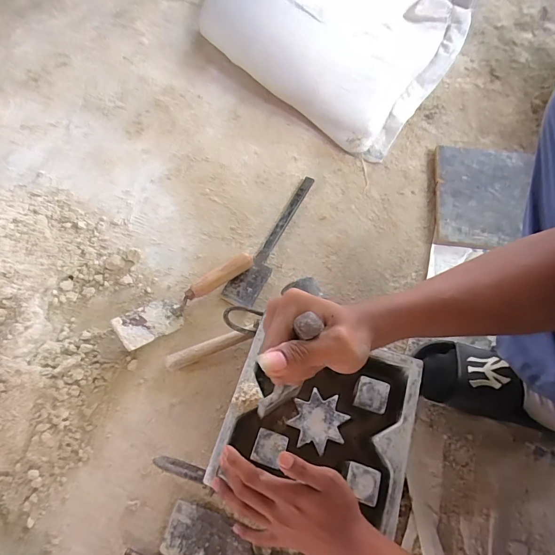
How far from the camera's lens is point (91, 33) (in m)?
1.053

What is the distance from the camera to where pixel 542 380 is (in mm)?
500

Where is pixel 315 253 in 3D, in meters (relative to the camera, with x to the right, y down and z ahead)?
(0.075, -0.048, 0.712)

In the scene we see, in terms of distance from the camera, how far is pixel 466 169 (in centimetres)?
77.4

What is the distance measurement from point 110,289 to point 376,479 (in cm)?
56.9

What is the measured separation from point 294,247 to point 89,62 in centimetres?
84.0

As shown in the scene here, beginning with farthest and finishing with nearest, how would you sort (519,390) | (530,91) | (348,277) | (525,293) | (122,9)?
(122,9), (530,91), (348,277), (519,390), (525,293)

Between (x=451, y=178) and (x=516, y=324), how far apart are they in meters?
0.520

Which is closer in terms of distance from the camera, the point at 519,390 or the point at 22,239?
the point at 519,390

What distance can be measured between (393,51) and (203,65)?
500 mm

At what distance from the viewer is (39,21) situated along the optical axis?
1.103 m

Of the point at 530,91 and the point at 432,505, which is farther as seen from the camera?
the point at 530,91

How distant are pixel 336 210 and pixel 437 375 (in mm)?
375

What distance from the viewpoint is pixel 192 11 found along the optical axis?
41.81 inches

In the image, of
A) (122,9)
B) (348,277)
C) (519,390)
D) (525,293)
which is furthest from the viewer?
(122,9)

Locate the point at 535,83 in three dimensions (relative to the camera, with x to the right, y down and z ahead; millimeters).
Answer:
(656, -492, 921)

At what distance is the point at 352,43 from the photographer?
2.622ft

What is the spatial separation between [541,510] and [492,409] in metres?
0.148

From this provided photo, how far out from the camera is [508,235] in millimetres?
683

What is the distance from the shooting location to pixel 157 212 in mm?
787

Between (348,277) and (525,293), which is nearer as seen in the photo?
(525,293)

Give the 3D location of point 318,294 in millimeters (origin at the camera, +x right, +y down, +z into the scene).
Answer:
(69, 29, 608)

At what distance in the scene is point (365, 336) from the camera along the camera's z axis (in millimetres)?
291
